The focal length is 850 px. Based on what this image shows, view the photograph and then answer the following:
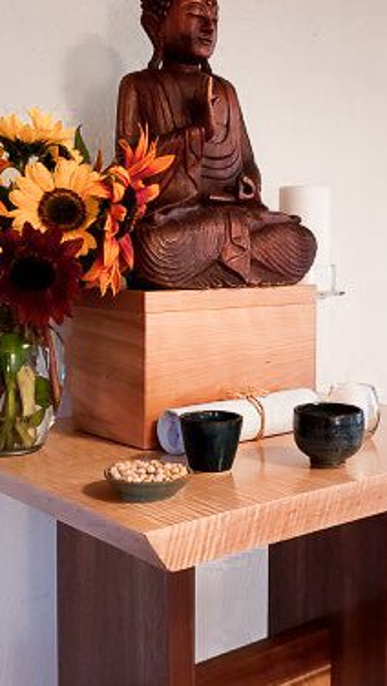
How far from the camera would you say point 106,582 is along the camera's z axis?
1081mm

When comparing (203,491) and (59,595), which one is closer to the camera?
(203,491)

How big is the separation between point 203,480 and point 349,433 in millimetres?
173

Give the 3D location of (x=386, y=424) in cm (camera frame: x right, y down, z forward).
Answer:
(27, 11, 121)

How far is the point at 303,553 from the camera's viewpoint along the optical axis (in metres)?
1.37

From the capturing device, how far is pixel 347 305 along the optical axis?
1710 mm

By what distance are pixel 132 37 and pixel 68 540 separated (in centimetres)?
79

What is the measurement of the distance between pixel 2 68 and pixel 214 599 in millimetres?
970

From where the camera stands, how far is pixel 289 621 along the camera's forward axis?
141 centimetres

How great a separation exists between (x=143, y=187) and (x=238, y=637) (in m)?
0.95

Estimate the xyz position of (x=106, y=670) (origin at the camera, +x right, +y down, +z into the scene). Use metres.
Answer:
(-0.11, 0.41, 1.08)

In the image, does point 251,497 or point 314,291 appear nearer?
point 251,497

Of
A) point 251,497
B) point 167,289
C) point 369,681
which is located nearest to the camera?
point 251,497

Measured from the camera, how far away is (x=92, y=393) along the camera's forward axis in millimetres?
1127

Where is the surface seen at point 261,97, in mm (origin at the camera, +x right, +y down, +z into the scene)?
(126, -451, 1549)

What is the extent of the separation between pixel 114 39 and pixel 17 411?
25.6 inches

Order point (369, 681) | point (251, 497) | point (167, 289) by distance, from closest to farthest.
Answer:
point (251, 497) → point (167, 289) → point (369, 681)

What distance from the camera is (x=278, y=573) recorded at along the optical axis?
1424 mm

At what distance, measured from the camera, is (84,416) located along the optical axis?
114 cm

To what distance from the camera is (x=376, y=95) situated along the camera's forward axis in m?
1.73

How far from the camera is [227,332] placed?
1.10m

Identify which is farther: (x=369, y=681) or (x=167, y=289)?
(x=369, y=681)

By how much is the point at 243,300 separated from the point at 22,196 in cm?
33
